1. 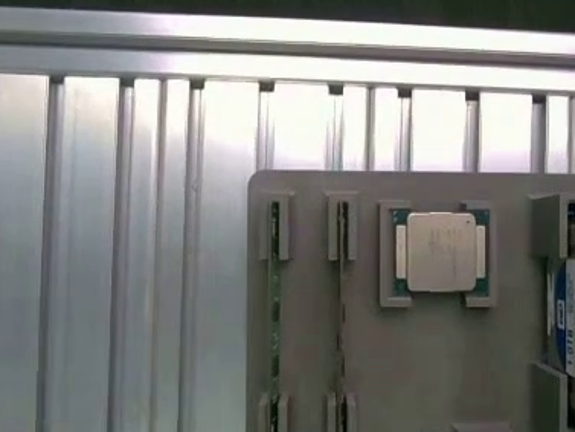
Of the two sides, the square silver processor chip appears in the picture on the right.
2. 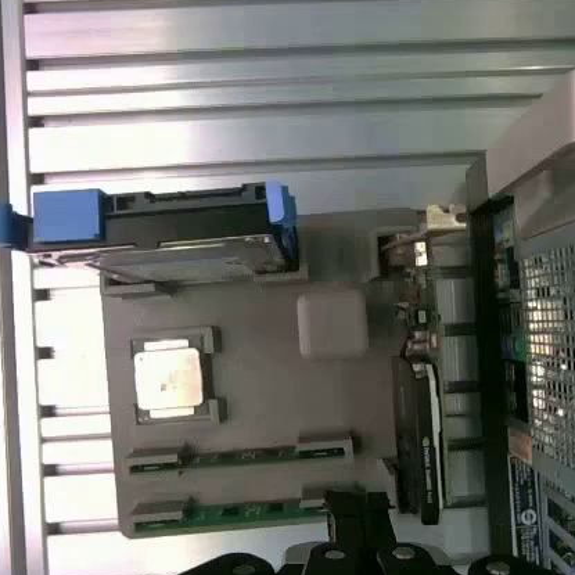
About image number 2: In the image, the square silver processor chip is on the left.
